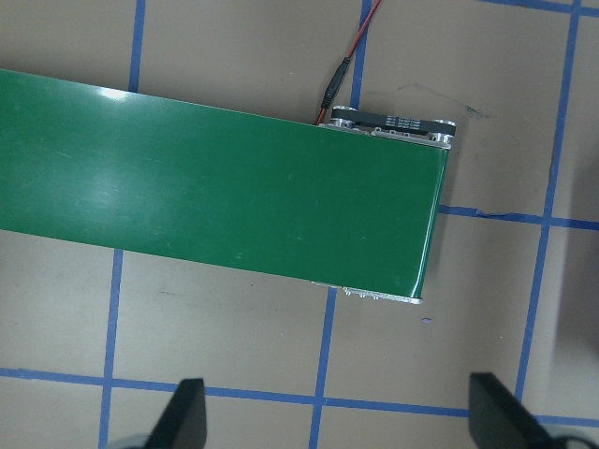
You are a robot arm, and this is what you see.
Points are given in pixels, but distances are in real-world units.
est. distance the spot at (572, 152) to the spot at (279, 168):
344 mm
est. distance the spot at (172, 253) to the spot at (351, 97):
255 mm
est. distance the spot at (215, 369) to the spot at (302, 44):
381 mm
measured depth of the spot at (279, 168):
422 mm
